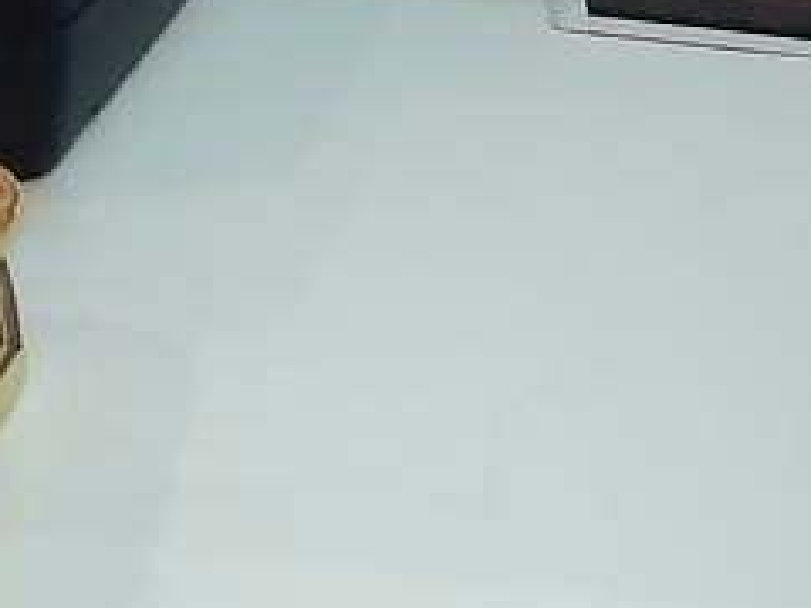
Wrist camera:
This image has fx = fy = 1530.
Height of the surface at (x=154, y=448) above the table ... 0.0 cm.
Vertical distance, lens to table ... 20.5 cm.
